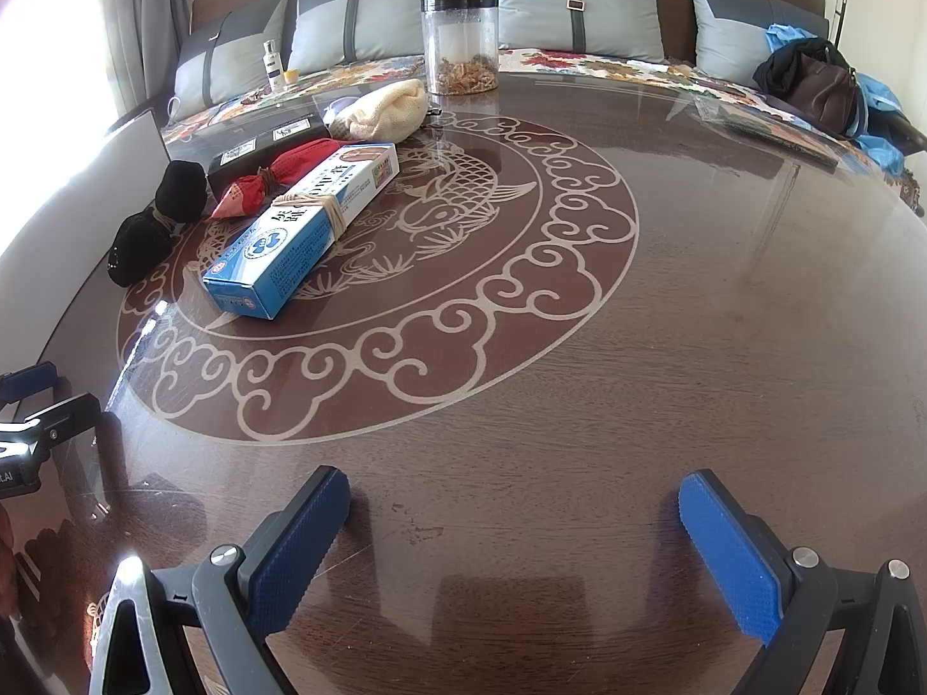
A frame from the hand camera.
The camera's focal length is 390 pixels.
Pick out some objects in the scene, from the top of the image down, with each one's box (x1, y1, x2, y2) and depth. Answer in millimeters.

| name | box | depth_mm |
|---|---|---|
| small white bottle | [264, 40, 286, 93] | 729 |
| cream cloth | [328, 80, 428, 143] | 228 |
| black box | [207, 115, 330, 200] | 215 |
| red cloth | [211, 138, 350, 220] | 201 |
| blue and white box | [202, 144, 399, 320] | 139 |

